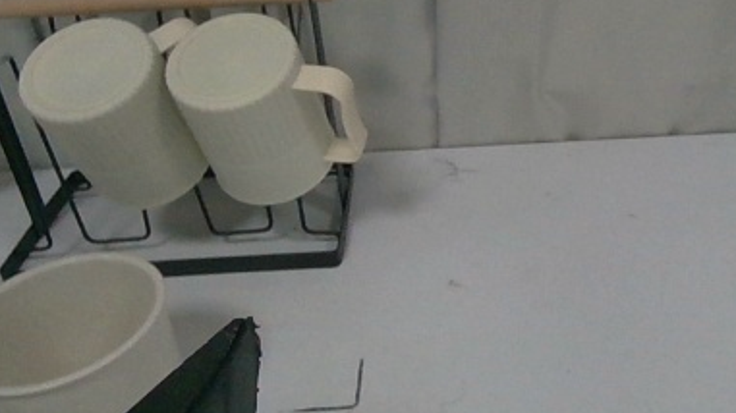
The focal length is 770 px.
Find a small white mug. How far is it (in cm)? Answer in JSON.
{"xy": [95, 78], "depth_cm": 40.9}
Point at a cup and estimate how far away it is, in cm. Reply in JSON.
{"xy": [60, 352], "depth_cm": 38.9}
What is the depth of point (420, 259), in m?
0.518
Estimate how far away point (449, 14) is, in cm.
55.6
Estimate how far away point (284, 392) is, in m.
0.420
